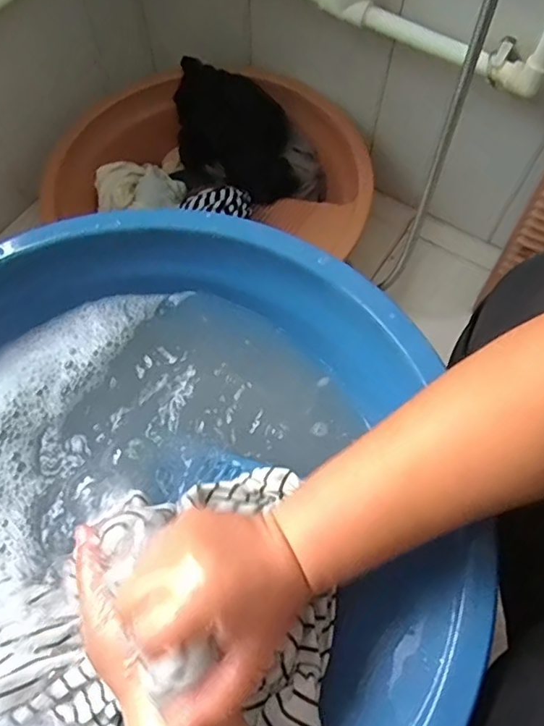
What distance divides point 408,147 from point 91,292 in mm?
665

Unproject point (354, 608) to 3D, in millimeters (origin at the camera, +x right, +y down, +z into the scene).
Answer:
(53, 158, 362)

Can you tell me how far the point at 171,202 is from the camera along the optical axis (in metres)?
0.930

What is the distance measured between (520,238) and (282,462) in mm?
519

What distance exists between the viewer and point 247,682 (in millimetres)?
283

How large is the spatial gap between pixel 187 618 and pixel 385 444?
0.445 ft

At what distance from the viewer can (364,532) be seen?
30.4 centimetres

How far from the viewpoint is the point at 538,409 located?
27.3 cm

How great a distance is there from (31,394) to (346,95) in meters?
0.741

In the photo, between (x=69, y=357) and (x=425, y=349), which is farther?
(x=69, y=357)

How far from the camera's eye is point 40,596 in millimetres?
409

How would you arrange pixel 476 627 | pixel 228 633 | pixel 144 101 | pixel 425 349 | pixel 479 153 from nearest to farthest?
pixel 228 633 < pixel 476 627 < pixel 425 349 < pixel 479 153 < pixel 144 101

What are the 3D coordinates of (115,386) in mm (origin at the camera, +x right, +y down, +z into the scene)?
(-139, 21, 500)

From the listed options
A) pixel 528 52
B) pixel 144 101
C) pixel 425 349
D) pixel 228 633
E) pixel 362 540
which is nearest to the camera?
pixel 228 633

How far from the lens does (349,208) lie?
844 mm

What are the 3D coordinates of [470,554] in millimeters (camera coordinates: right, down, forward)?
(124, 120, 351)

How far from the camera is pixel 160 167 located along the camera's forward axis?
101.5cm

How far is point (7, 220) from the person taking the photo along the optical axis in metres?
0.987

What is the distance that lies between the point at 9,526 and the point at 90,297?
0.210 meters

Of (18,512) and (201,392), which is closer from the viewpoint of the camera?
(18,512)

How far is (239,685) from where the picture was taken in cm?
27.8

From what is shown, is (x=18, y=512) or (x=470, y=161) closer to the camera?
(x=18, y=512)

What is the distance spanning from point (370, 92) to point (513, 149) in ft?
0.824
